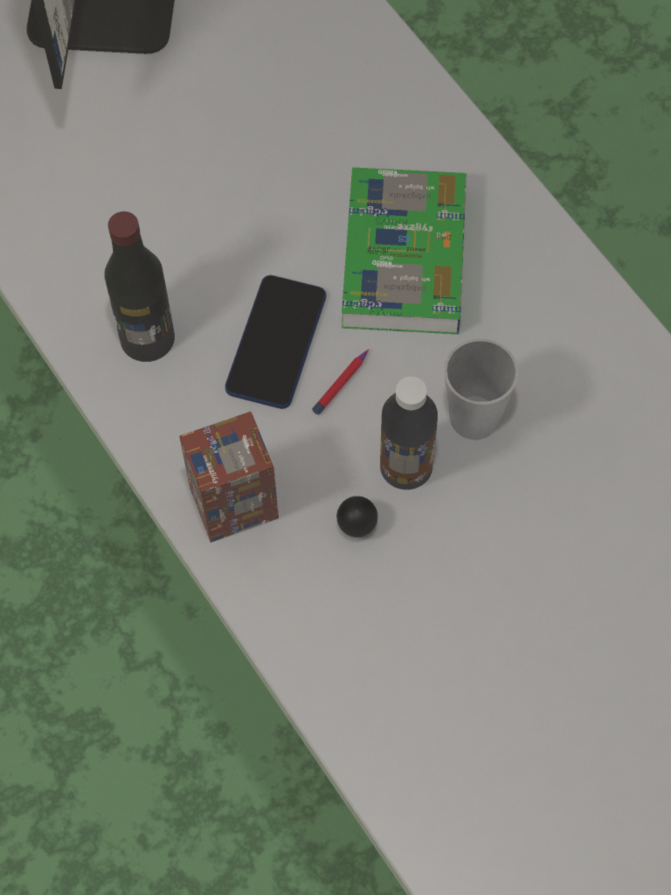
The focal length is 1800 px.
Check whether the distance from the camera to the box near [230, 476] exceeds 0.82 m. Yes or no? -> yes
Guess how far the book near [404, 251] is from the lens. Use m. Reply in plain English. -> About 1.97 m from the camera.
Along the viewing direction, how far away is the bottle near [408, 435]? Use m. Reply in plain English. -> 1.78 m, roughly.
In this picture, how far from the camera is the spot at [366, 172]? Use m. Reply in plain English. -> It's about 2.02 m away.
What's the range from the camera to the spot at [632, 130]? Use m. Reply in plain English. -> About 2.86 m from the camera.
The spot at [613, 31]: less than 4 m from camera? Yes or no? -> yes
